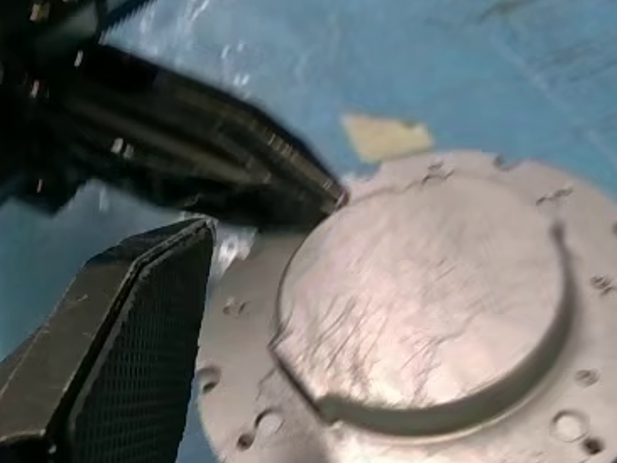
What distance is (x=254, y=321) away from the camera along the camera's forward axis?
0.14 metres

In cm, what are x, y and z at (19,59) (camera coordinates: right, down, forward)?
(-6.1, -3.6, 14.2)

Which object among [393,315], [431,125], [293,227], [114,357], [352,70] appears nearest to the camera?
[114,357]

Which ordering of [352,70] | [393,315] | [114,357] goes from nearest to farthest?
[114,357], [393,315], [352,70]

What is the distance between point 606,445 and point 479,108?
149 millimetres

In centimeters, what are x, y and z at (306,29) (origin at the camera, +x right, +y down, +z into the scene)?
(-0.1, -9.0, 29.3)

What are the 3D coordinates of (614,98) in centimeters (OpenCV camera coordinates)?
(10.7, -4.6, 22.0)

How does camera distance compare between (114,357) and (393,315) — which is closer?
(114,357)

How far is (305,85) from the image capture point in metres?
0.26

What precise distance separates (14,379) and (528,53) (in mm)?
229

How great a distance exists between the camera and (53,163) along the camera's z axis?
16.3 centimetres

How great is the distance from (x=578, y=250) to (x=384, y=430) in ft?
0.18

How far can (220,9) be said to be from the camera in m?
0.32

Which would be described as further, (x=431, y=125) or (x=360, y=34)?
(x=360, y=34)

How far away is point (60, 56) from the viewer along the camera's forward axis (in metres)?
0.15

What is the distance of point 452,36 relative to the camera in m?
0.27

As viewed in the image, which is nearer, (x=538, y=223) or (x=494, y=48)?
(x=538, y=223)

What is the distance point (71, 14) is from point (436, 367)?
0.10 m

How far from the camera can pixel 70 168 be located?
164 millimetres

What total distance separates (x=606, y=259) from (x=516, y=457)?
0.147ft

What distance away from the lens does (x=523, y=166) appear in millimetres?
153

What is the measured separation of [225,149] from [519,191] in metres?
0.07

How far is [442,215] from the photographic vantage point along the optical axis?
13.7 cm
